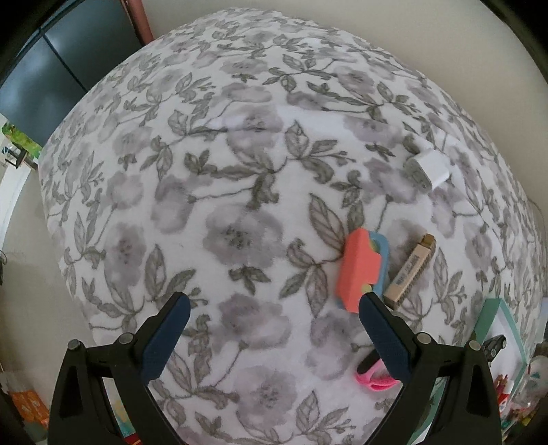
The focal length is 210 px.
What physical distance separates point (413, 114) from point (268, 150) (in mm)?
233

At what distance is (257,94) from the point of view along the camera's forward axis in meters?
0.227

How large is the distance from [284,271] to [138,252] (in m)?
0.150

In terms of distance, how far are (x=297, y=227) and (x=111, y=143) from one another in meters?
0.290

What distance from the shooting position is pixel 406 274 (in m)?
0.161

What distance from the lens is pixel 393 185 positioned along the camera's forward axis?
196mm

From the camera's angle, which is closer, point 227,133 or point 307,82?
point 227,133

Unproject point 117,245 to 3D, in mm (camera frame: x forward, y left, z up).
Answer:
(187, 173, -12)

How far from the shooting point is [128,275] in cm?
18.0

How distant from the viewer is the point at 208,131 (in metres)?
0.213

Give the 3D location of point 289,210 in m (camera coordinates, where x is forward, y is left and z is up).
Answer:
(0.192, -0.015, 0.023)

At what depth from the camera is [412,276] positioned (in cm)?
15.6

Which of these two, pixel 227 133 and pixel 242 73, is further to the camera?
pixel 242 73

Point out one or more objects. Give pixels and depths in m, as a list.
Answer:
- tan eraser [409,270]: 0.160 m
- orange-and-blue foam block [360,270]: 0.160 m
- floral blanket [240,178]: 0.199 m

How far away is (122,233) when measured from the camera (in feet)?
0.622

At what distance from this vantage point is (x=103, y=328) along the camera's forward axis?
16.6 centimetres

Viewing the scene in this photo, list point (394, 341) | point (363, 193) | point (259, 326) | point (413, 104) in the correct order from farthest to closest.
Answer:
point (413, 104) > point (363, 193) > point (259, 326) > point (394, 341)

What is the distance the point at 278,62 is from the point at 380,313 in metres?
0.346
